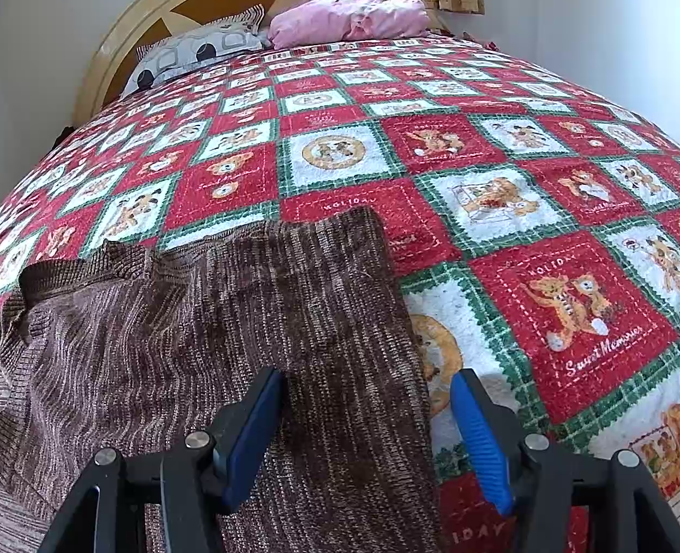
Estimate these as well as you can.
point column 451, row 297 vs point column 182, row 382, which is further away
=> point column 451, row 297
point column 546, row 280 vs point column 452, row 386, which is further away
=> point column 546, row 280
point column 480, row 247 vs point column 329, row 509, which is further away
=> point column 480, row 247
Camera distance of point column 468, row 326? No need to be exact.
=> roughly 0.13 m
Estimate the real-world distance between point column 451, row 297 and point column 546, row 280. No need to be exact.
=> roughly 0.05 m
